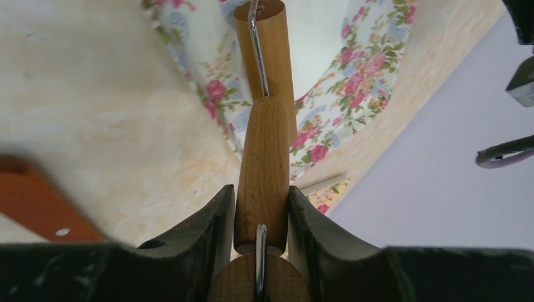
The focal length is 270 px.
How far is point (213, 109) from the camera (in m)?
0.19
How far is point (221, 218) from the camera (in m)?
0.10
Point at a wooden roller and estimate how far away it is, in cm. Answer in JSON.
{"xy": [264, 175], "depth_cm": 12.8}
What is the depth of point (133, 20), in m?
0.14
